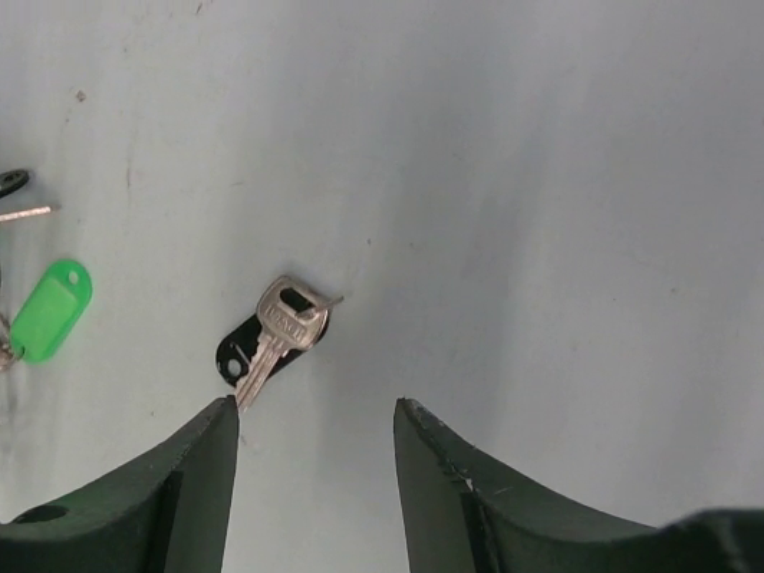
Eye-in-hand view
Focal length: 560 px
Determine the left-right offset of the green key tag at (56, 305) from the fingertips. 11 cm left or so.
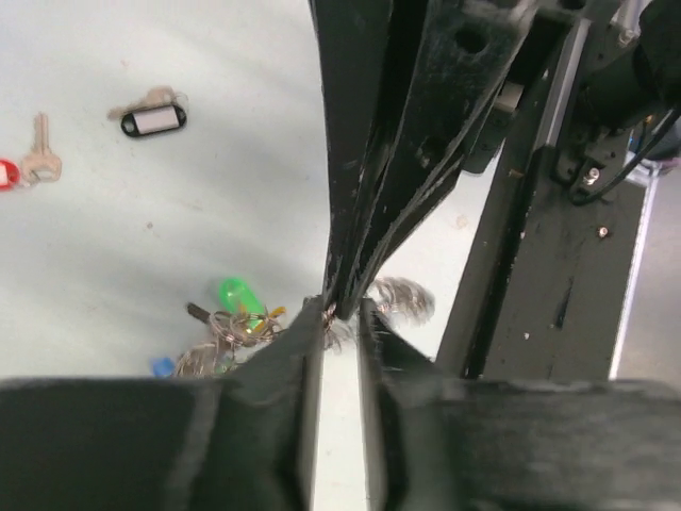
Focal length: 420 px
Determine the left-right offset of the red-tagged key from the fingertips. 23 cm left or so.
